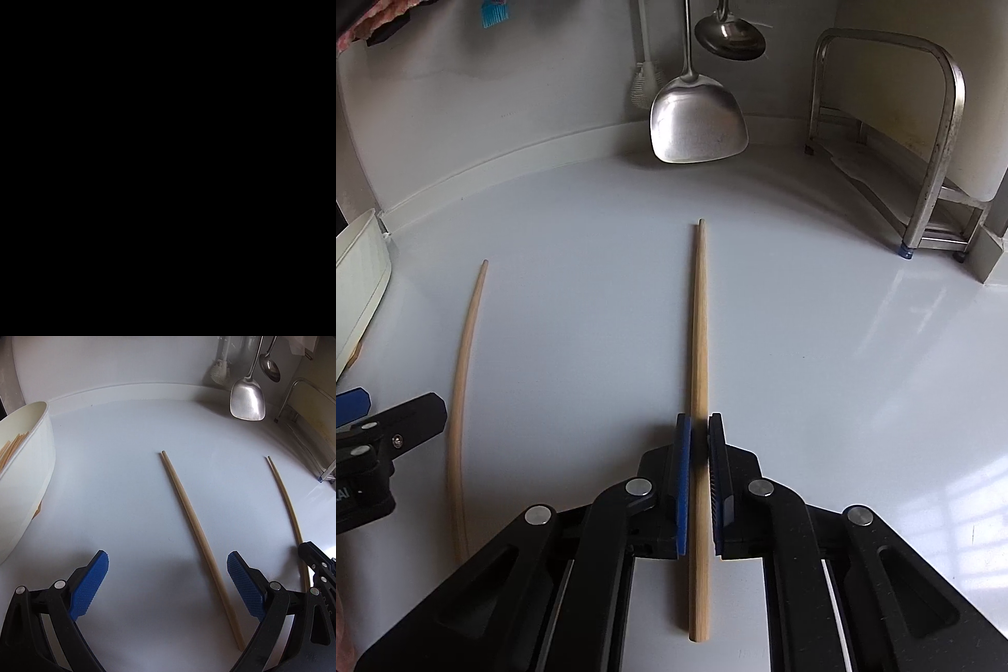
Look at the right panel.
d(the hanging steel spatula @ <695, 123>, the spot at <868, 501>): 31.5cm
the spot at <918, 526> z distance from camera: 8.3cm
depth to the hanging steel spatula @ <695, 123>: 25.3cm
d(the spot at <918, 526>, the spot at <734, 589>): 8.1cm
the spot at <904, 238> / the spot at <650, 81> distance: 29.8cm
